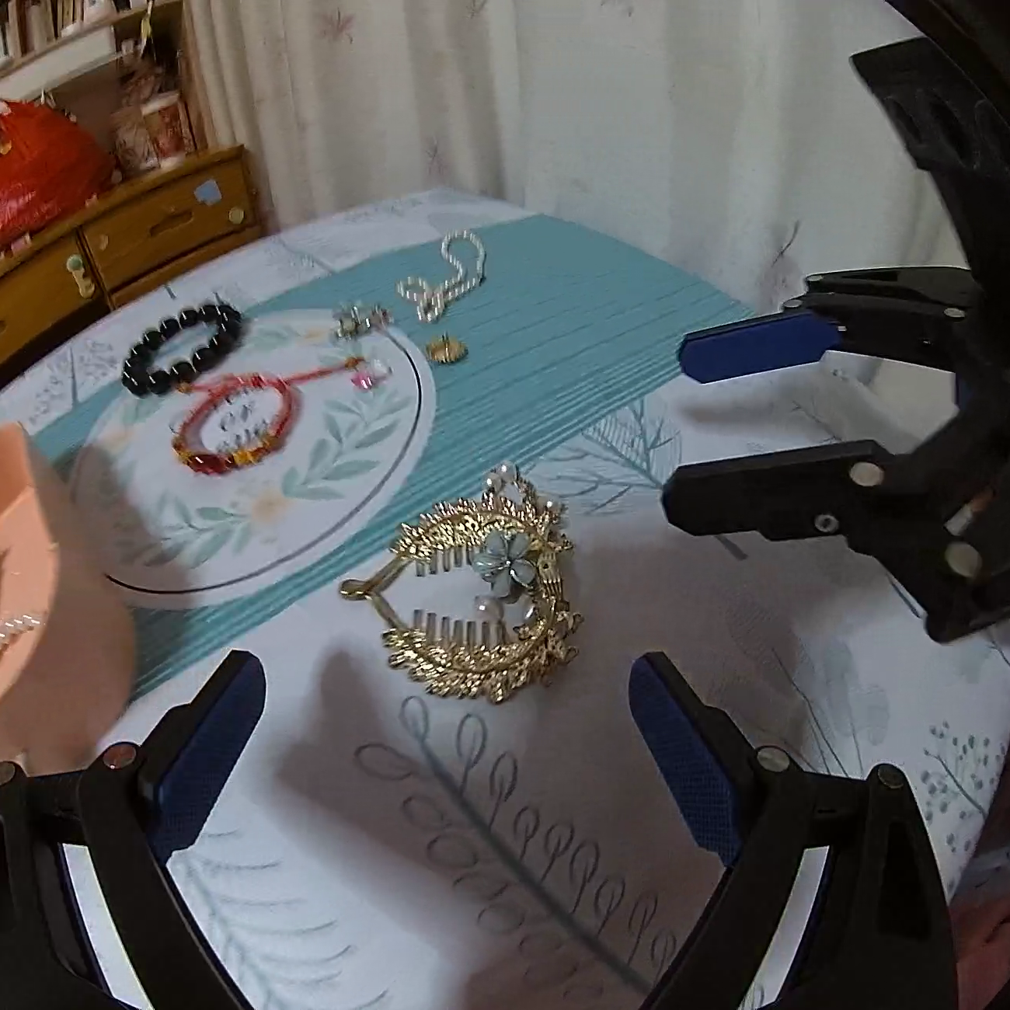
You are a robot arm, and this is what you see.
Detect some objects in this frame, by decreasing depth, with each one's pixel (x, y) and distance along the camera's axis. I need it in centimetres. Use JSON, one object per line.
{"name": "wooden drawer cabinet", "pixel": [141, 235], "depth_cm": 63.0}
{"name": "white pearl bracelet", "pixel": [431, 301], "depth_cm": 26.3}
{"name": "black bead bracelet", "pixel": [137, 377], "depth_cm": 23.4}
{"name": "gold shell brooch", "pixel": [446, 349], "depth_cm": 23.1}
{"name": "red braided bracelet", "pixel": [269, 439], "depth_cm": 19.8}
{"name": "gold hair clip", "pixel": [510, 536], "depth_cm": 15.9}

